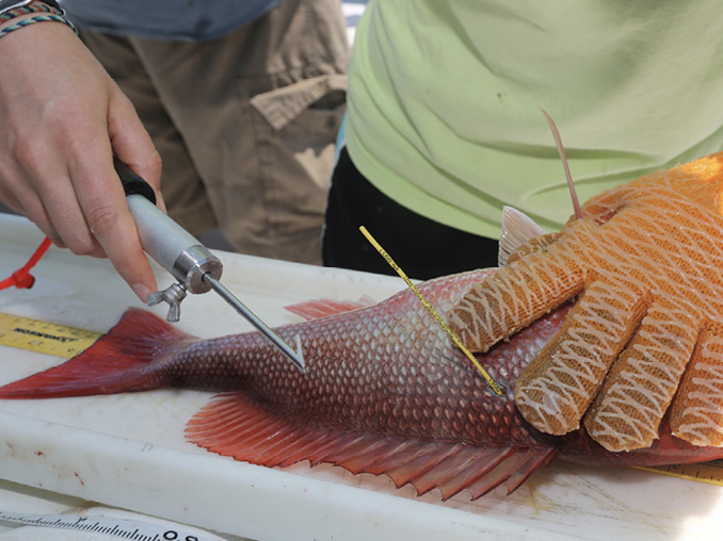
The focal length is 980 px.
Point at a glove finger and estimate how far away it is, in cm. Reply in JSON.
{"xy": [579, 357], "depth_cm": 47.8}
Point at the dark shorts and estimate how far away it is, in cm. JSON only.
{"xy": [394, 233], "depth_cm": 67.8}
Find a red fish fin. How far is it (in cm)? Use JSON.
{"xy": [358, 451], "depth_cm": 54.5}
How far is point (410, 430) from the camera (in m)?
0.539
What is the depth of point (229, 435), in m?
0.568
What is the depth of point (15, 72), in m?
0.513
